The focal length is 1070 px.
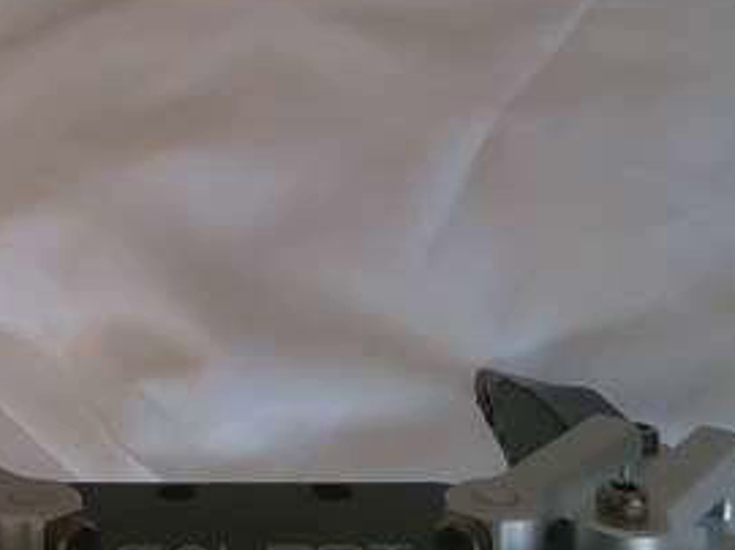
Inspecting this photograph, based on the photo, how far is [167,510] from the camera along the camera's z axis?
0.438ft

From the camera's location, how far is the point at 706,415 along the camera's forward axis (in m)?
0.20

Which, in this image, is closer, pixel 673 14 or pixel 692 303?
pixel 692 303

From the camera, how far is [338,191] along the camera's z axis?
234mm

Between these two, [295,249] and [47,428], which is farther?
[47,428]

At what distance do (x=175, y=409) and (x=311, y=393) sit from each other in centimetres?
3.3

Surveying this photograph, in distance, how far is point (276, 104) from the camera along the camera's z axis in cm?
24.9

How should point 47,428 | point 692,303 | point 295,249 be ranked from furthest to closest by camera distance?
point 47,428
point 295,249
point 692,303

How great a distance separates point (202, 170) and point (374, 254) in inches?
1.87

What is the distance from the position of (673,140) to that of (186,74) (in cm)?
11.4

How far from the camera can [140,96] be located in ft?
0.87

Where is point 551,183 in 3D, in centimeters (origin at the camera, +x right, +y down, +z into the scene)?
(3.7, -1.9, 22.5)

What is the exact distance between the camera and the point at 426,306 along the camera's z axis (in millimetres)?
220

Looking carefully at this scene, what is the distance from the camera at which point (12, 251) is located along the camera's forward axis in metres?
0.26

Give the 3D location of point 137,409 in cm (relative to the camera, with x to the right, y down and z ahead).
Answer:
(-5.2, 3.0, 24.0)

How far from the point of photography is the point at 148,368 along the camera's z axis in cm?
24.0

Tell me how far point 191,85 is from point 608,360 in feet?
0.39

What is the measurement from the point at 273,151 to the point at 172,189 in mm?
25

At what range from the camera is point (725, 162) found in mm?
223

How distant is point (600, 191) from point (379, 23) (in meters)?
0.07

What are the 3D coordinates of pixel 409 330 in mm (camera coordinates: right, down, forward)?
(8, 11, 219)

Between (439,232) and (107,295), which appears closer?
(439,232)

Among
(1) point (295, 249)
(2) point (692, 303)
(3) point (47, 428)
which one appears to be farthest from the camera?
(3) point (47, 428)
